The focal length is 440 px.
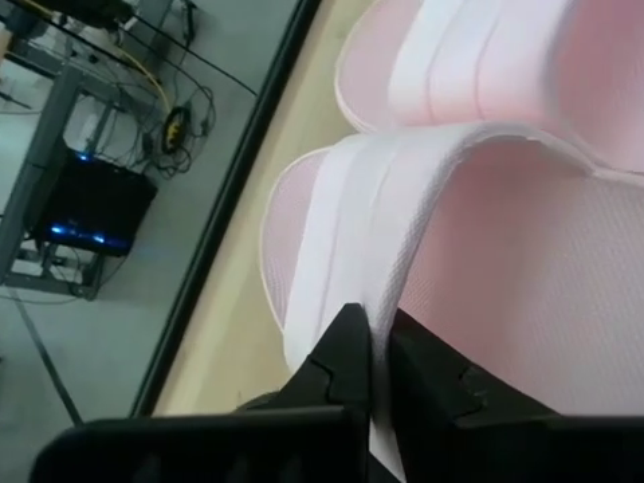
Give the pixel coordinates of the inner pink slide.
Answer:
[507, 255]

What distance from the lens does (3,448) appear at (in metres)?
2.912

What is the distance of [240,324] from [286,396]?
0.418 metres

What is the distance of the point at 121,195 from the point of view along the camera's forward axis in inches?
93.48

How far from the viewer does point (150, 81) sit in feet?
8.835

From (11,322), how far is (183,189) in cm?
218.8

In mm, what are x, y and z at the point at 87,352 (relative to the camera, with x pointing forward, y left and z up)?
(2508, 1341, -635)

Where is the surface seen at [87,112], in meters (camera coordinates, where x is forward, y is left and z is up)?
(2.599, 1.383, 0.764)

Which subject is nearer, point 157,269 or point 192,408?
point 192,408

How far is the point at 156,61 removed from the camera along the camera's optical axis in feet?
9.159

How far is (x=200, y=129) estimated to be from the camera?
7.626 feet

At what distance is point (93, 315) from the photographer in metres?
2.585

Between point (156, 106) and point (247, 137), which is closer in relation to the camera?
point (247, 137)

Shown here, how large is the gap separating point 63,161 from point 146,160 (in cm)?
51.6

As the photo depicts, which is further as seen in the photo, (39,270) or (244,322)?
(39,270)

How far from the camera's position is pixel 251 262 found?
1.582ft

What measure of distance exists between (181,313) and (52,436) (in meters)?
2.645

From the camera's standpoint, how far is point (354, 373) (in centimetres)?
6.9
